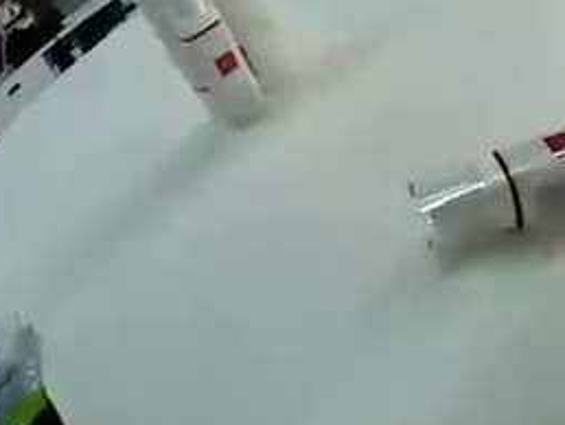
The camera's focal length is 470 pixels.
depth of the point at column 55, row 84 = 0.90 metres
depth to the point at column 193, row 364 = 0.21 metres
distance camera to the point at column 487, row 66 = 0.27 metres
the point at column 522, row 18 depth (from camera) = 0.30 metres
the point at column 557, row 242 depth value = 0.17 metres
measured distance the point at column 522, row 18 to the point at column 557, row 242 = 0.23 metres
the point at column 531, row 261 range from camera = 0.17 metres
